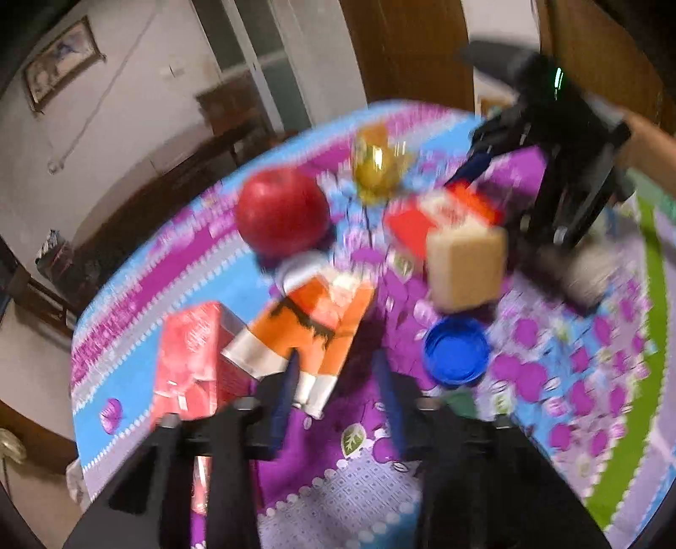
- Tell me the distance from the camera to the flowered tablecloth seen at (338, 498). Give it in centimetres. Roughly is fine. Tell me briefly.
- 10 centimeters from the camera.
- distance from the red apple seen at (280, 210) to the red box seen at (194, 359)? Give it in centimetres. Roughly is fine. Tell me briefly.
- Roughly 12 centimeters.
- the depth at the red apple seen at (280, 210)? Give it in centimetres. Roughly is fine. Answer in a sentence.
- The red apple seen at (280, 210) sits about 19 centimeters away.
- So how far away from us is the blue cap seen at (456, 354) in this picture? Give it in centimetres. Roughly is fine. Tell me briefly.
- Depth: 13 centimeters.
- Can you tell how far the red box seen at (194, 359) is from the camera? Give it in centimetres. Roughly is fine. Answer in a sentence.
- The camera is 13 centimeters from the red box seen at (194, 359).
